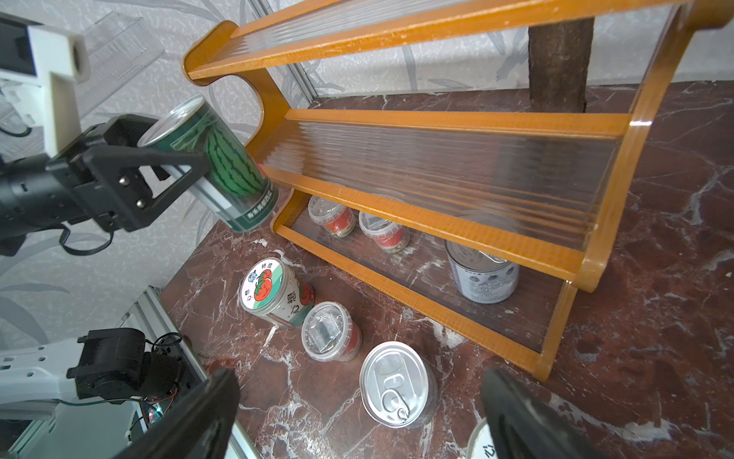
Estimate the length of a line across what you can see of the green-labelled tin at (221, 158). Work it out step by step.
True size ~ 6.7 cm
Endpoints: (190, 190), (239, 141)
Apparent size = sqrt((239 - 190)**2 + (190 - 141)**2) = 69 px
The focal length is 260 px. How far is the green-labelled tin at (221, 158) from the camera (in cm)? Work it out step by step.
Depth = focal length * true size / apparent size = 260 * 6.7 / 69 = 25.2 cm
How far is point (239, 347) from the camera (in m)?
0.46
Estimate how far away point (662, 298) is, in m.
0.26
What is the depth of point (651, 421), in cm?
22.6
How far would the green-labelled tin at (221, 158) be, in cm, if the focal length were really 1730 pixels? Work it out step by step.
Depth = focal length * true size / apparent size = 1730 * 6.7 / 69 = 168.0 cm
